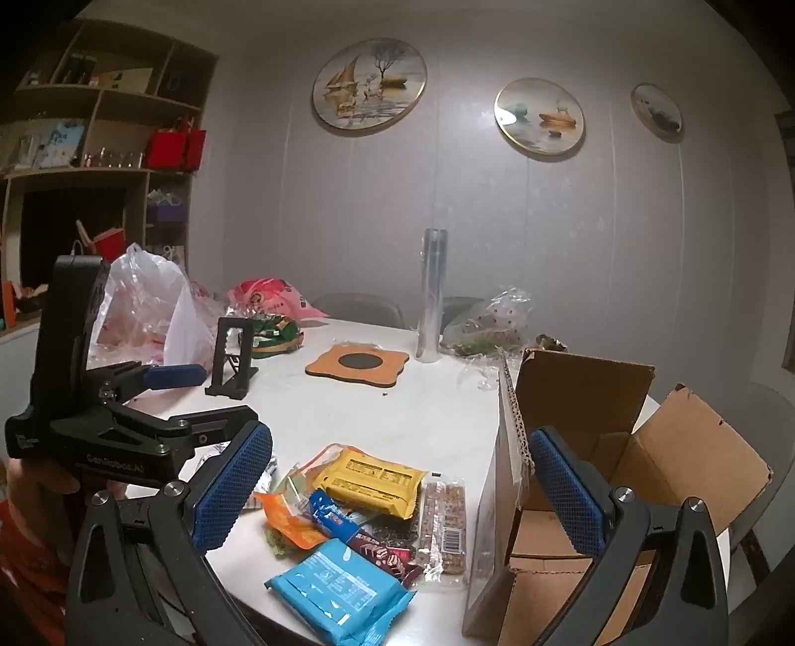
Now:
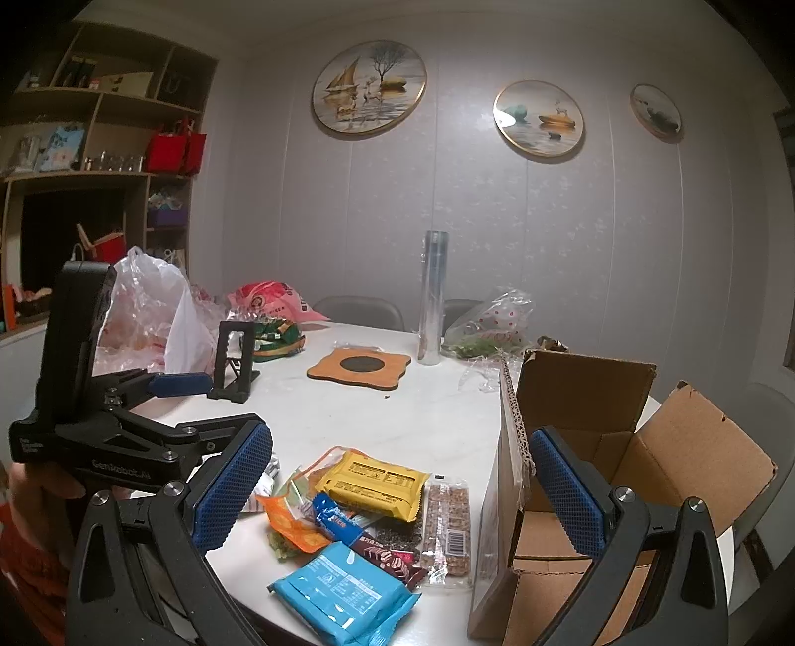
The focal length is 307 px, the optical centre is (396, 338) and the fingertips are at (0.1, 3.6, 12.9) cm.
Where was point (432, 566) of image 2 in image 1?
[427, 564]
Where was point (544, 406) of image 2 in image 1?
[543, 405]
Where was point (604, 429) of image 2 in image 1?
[602, 430]
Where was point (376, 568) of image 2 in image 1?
[372, 565]
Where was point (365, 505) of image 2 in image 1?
[362, 502]
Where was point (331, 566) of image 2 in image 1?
[327, 563]
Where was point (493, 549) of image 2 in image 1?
[489, 547]
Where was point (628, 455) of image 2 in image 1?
[626, 456]
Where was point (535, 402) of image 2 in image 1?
[534, 401]
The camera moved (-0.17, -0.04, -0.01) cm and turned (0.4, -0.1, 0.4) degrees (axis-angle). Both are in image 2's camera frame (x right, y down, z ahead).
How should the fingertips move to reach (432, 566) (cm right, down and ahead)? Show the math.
Same point in image 1: (427, 564)
Lens distortion: too large to triangulate
Depth by eye ≈ 20.7 cm
Right of the camera ≈ 3.0 cm
Down from the camera ≈ 19.5 cm
Offset = (right, down, depth) - fingertips = (3.0, 19.5, 20.7) - (0.1, 3.6, 12.9) = (2.9, 15.9, 7.8) cm
Between the fingers? no
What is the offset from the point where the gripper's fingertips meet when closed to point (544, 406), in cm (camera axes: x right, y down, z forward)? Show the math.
Same point in image 1: (543, 405)
Lens distortion: too large to triangulate
Depth by eye ≈ 23.0 cm
Right of the camera ≈ 12.4 cm
Down from the camera ≈ 5.7 cm
Offset = (right, down, depth) - fingertips = (12.4, 5.7, 23.0) - (0.1, 3.6, 12.9) = (12.3, 2.1, 10.1) cm
Between the fingers? no
